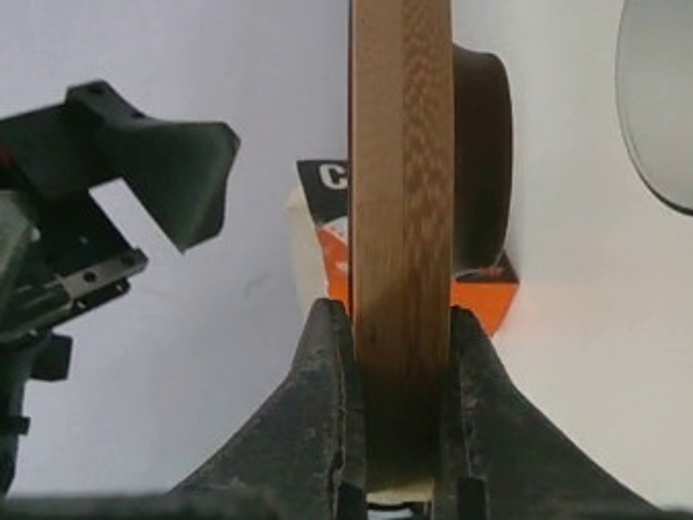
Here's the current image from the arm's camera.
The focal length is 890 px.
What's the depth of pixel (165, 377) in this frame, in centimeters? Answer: approximately 92.3 cm
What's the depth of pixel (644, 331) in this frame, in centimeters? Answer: approximately 43.9 cm
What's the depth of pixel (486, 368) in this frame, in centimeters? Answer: approximately 10.9 cm
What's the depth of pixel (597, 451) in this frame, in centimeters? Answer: approximately 49.1 cm
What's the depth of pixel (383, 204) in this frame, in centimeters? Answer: approximately 10.8 cm
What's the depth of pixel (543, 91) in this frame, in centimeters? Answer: approximately 53.8 cm
